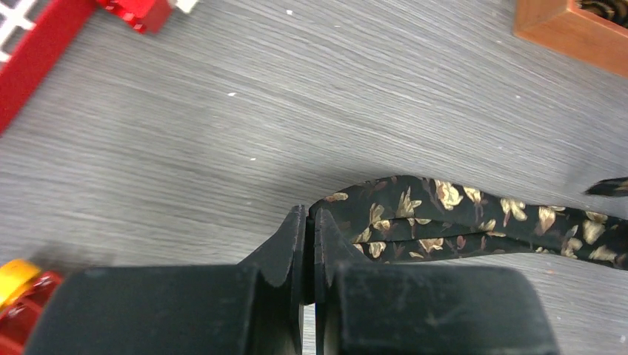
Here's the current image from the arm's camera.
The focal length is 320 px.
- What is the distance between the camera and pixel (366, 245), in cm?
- It's 24.6 centimetres away.
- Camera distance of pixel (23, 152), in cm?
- That's 17.7 centimetres.
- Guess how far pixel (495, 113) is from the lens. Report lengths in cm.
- I'd say 28.9 centimetres.
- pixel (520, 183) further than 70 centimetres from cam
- No.
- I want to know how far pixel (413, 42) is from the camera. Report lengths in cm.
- 25.9 centimetres, roughly.
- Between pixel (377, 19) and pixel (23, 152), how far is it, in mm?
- That's roughly 249 millimetres.
